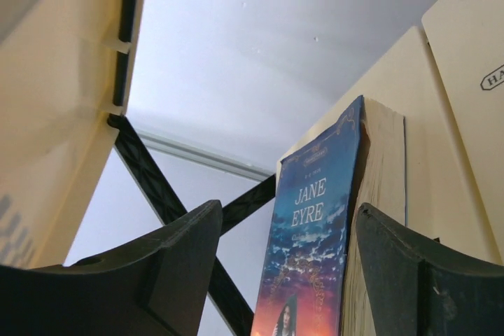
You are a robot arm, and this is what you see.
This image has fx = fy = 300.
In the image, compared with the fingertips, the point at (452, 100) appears higher.
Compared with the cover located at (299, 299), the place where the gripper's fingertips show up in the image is higher.
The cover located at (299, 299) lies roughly 3.4 inches from the fingertips.
